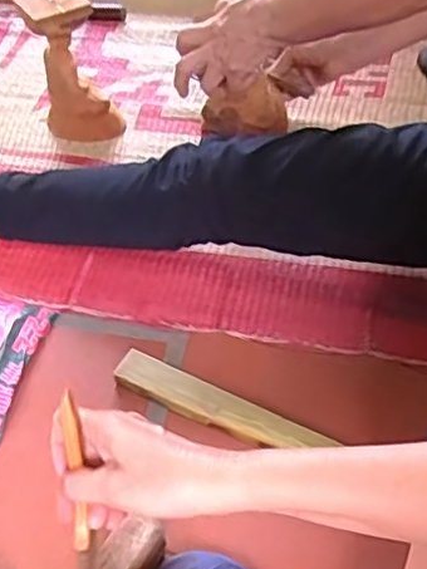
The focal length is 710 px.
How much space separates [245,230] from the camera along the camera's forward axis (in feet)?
2.545

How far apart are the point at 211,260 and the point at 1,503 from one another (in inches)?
14.61

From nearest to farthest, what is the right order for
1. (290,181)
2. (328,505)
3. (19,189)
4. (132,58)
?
(328,505) → (290,181) → (19,189) → (132,58)

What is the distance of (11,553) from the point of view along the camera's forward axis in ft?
1.985

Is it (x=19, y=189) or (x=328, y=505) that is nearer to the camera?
(x=328, y=505)

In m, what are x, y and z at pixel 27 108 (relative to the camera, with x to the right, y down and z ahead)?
(-0.279, -0.260, 1.079)

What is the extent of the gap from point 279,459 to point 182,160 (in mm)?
438

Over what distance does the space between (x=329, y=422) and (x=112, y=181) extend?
1.125 feet

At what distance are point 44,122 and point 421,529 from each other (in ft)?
2.723

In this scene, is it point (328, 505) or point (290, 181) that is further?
point (290, 181)

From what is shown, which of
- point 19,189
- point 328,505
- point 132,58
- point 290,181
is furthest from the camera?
point 132,58

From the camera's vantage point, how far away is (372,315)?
2.551 feet

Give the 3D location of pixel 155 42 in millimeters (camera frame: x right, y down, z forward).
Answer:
(-97, -387, 1200)

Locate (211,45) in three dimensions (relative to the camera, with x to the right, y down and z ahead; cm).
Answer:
(-0.4, -26.3, 83.6)

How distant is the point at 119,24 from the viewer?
122.1 cm

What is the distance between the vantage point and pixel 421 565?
44.7 cm

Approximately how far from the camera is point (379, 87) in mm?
1096

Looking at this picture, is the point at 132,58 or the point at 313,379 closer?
the point at 313,379

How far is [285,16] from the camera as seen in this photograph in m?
0.766

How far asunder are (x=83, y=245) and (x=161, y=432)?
17.41 inches

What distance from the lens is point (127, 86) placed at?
1129mm

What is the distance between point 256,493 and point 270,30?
0.539m

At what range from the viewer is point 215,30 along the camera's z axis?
83.8 cm
